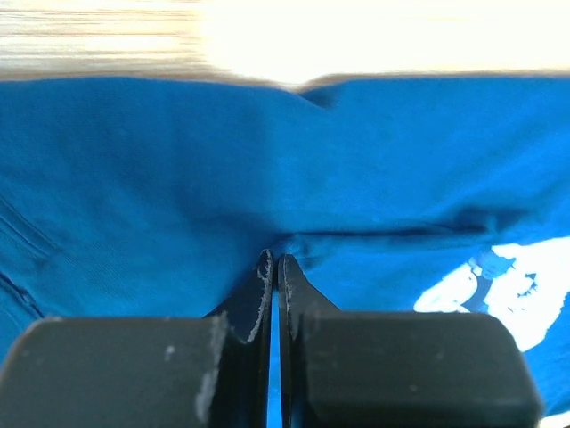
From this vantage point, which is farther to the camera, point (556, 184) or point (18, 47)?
point (556, 184)

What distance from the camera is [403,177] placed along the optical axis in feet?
0.51

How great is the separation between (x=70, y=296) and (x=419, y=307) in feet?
0.60

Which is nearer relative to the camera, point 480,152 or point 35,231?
point 35,231

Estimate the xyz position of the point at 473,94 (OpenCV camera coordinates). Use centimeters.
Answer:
(8.1, -5.3, 15.0)

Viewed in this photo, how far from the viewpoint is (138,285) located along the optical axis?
0.450 ft

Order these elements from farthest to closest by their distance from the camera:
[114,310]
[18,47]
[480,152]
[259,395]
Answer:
[480,152]
[114,310]
[18,47]
[259,395]

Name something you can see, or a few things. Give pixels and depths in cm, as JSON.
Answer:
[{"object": "blue cloth", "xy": [179, 178], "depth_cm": 12.4}]

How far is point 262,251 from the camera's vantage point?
15.0 centimetres

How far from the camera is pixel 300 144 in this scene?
132 millimetres

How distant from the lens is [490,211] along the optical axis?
0.18 m

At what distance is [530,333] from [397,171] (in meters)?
0.22

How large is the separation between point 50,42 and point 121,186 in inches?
1.85

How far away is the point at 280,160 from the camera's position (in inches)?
5.19

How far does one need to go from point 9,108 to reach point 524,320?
1.062 ft

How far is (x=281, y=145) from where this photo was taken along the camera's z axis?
0.13m

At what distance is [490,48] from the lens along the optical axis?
14.9cm

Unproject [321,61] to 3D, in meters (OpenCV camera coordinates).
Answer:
(0.014, -0.058, 0.131)
